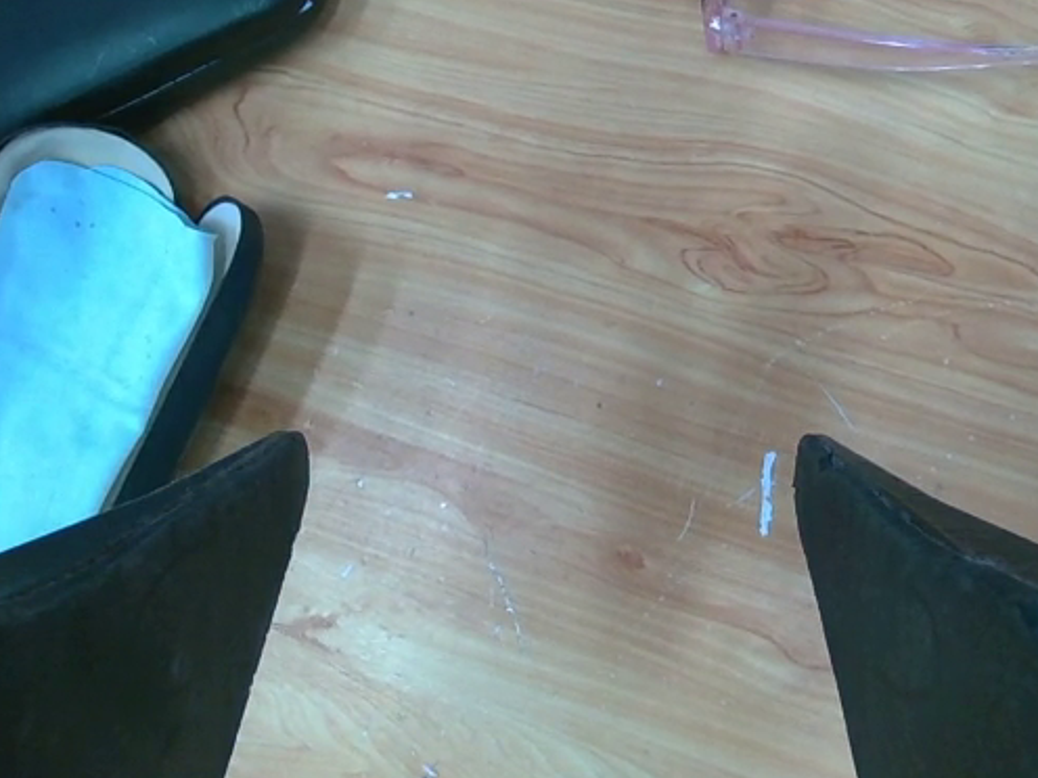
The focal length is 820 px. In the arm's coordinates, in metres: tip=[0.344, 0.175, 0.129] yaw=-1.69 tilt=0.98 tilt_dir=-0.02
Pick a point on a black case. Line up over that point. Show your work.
Black case: at (153, 3)
Going straight down, the gripper lands at: (612, 446)
Offset right in the image ≈ -0.144 m
Offset up in the image ≈ 0.140 m
Image right, in the arm's axes = (cos(yaw), sin(yaw)) = (cos(-1.69), sin(-1.69)) = (-0.119, -0.993)
Image up, in the arm's axes = (-sin(yaw), cos(yaw)) = (0.993, -0.119)
Move = offset right × image right + offset up × image up = -0.144 × (-0.119, -0.993) + 0.140 × (0.993, -0.119) = (0.156, 0.126) m
New position = tip + move = (0.344, 0.175) + (0.156, 0.126) = (0.500, 0.301) m
Distance to move = √(0.156² + 0.126²) = 0.201 m
Lined up already (within 0.02 m)? 0.201 ≥ 0.02, so no
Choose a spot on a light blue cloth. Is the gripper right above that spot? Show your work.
Light blue cloth: at (82, 306)
Going straight down, the gripper lands at: (612, 446)
Offset right in the image ≈ -0.181 m
Offset up in the image ≈ 0.046 m
Image right, in the arm's axes = (cos(yaw), sin(yaw)) = (cos(-1.69), sin(-1.69)) = (-0.119, -0.993)
Image up, in the arm's axes = (-sin(yaw), cos(yaw)) = (0.993, -0.119)
Move = offset right × image right + offset up × image up = -0.181 × (-0.119, -0.993) + 0.046 × (0.993, -0.119) = (0.067, 0.174) m
New position = tip + move = (0.344, 0.175) + (0.067, 0.174) = (0.411, 0.349) m
Distance to move = √(0.067² + 0.174²) = 0.186 m
Lined up (within 0.02 m)? 0.186 ≥ 0.02, so no
